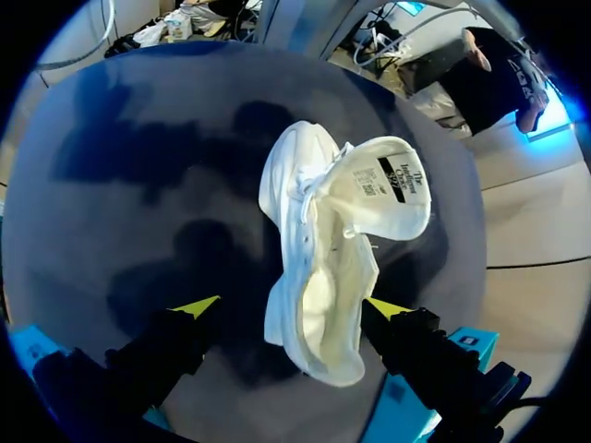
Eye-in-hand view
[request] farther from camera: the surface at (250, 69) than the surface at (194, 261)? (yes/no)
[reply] yes
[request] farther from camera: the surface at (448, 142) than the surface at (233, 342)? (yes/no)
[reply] yes
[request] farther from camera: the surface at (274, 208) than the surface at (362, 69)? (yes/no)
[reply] no
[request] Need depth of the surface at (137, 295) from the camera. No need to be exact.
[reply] 17 cm
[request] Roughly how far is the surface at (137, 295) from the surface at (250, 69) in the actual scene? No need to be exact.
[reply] 39 cm
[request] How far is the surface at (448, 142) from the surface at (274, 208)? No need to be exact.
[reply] 64 cm
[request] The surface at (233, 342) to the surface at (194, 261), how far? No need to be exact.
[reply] 11 cm
